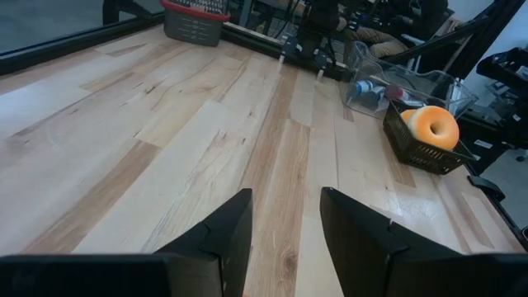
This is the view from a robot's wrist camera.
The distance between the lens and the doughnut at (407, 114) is four hundred seventy-five millimetres.
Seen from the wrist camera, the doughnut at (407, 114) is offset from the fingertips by two hundred forty-three millimetres to the right.
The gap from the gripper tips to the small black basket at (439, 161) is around four hundred twenty-six millimetres.
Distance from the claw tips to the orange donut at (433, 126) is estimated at four hundred twelve millimetres.
